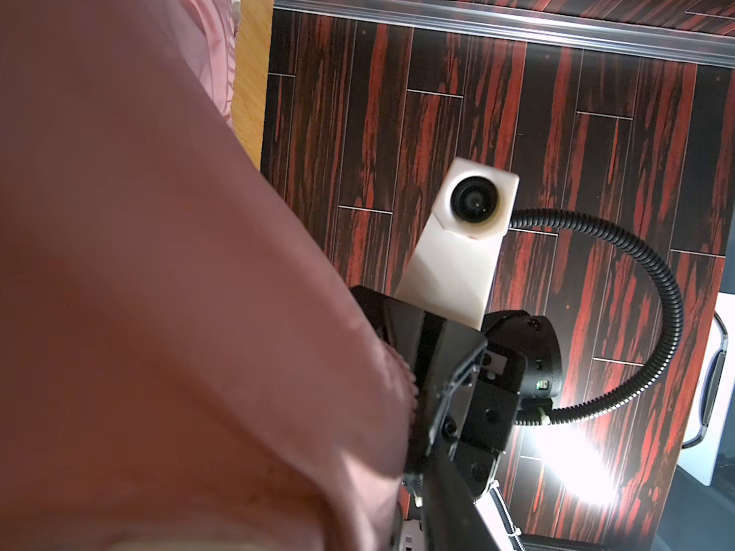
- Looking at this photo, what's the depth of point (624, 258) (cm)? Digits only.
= 65.0
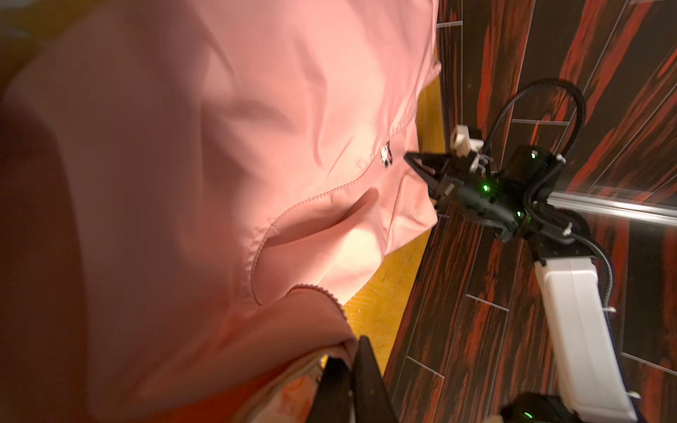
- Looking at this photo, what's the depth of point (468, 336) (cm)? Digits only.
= 68.0
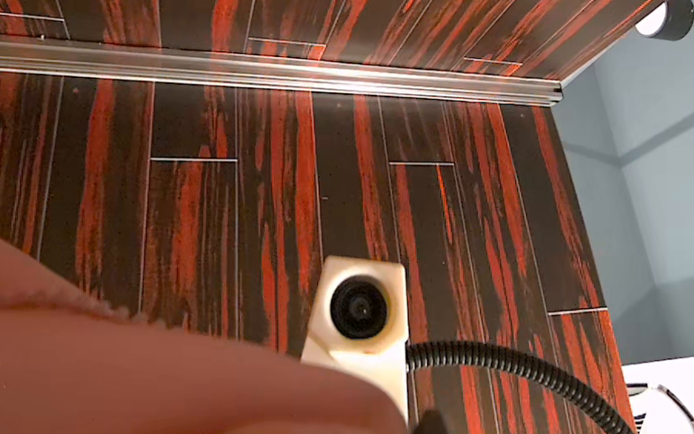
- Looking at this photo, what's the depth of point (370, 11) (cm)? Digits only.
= 72.6
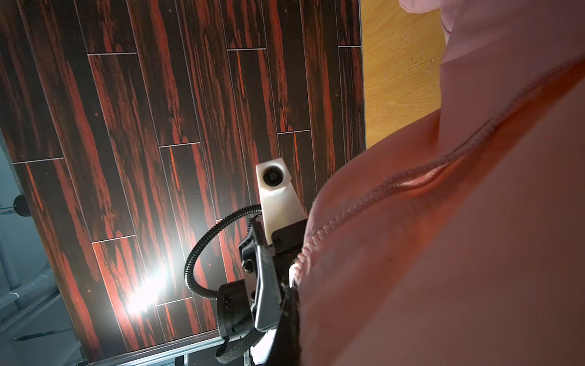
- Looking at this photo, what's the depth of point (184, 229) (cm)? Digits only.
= 62.8
